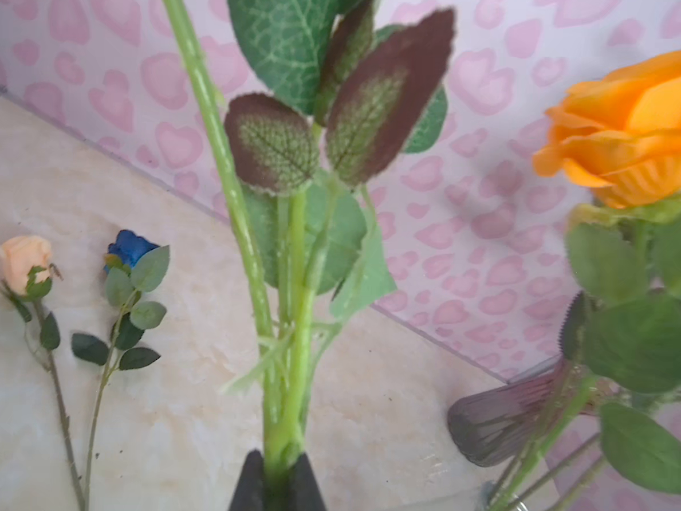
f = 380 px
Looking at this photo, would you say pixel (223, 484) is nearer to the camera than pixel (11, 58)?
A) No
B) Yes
B
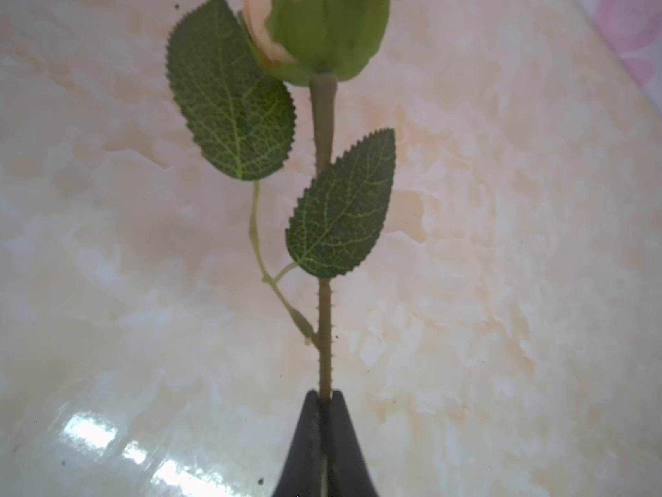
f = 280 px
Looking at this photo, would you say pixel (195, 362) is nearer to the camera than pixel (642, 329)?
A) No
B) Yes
B
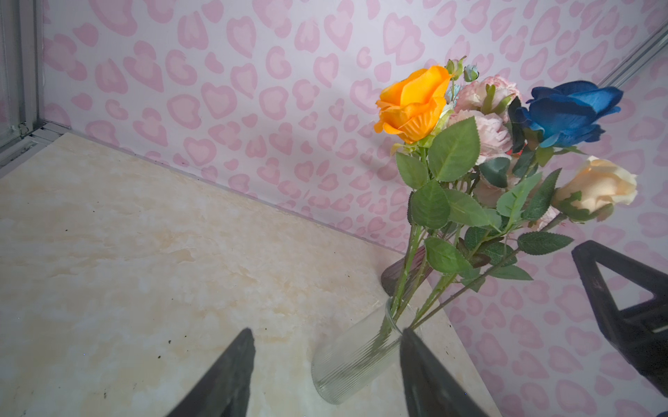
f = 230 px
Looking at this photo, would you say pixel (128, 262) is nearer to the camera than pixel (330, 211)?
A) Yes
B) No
A
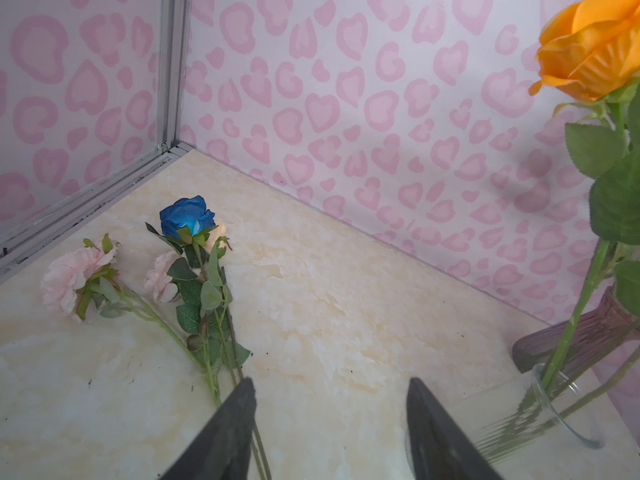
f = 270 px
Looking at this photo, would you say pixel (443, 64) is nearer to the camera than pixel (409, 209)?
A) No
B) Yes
B
